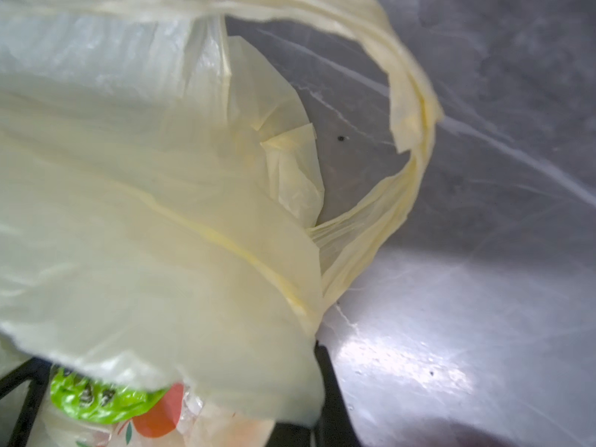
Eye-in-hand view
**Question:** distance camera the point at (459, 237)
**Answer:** 11.6 centimeters

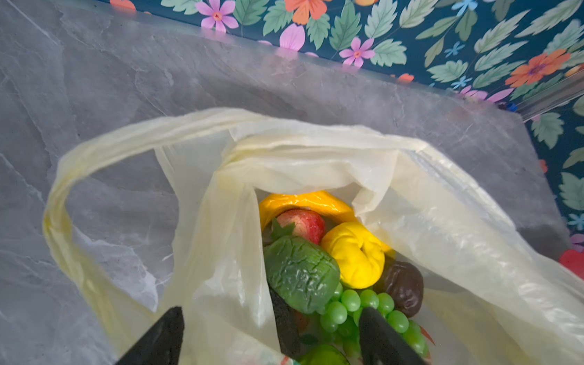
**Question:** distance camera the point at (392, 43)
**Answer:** 41.8 centimeters

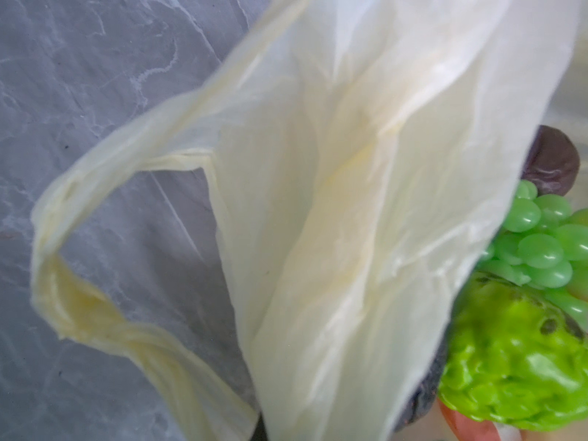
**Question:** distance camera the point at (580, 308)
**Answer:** 13.3 centimeters

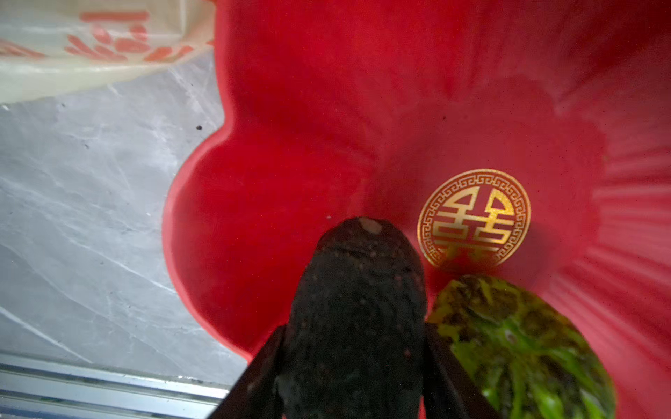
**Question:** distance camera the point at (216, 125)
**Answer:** 11.1 centimeters

